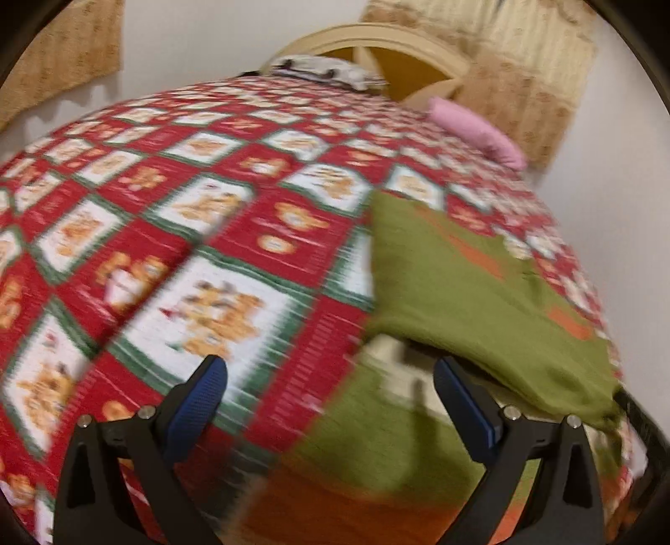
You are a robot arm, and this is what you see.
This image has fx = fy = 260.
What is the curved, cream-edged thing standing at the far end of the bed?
It is the bed's headboard.
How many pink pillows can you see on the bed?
Just one.
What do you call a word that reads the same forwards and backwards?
A palindrome.
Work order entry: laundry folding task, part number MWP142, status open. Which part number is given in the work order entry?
MWP142
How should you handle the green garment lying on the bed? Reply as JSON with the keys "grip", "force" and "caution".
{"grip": "pinch a fold of the fabric between the fingers", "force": "light but firm enough not to slip", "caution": "avoid catching the bedspread underneath"}
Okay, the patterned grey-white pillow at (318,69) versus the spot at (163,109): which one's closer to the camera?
the spot at (163,109)
